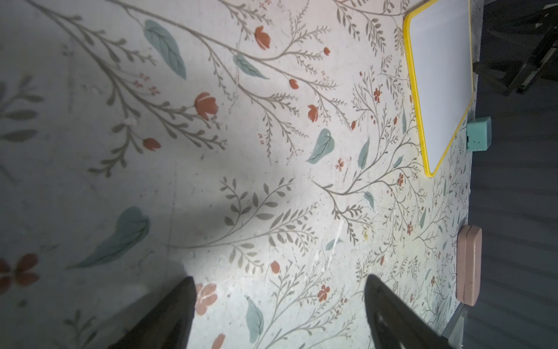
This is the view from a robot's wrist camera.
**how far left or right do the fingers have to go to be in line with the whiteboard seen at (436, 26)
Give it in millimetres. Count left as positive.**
-229

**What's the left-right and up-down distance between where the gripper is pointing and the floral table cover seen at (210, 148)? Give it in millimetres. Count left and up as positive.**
(+35, +54)

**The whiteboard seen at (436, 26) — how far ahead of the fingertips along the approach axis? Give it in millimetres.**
280

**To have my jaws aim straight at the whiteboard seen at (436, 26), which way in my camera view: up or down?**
up

